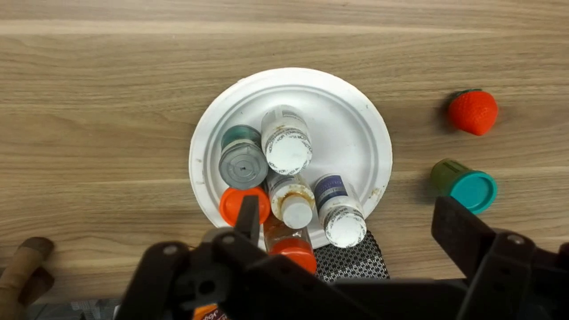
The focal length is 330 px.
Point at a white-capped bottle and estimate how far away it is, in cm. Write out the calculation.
Location: (338, 205)
Edge pixels: (318, 215), (361, 206)
Apparent size = sqrt((361 - 318)^2 + (215 - 206)^2) = 44 px
Physical size ≈ 4.3 cm
Depth = focal length * physical size / apparent size = 330 * 4.3 / 44 = 32.2 cm
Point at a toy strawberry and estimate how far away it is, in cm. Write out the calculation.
Location: (473, 108)
Edge pixels: (466, 131), (480, 89)
Apparent size = sqrt((480 - 466)^2 + (131 - 89)^2) = 44 px
Physical size ≈ 4.3 cm
Depth = focal length * physical size / apparent size = 330 * 4.3 / 44 = 32.2 cm
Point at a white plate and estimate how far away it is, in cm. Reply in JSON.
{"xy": [340, 114], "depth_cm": 34.7}
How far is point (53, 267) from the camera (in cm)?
40.1
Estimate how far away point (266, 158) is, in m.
0.28
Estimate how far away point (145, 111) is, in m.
0.34
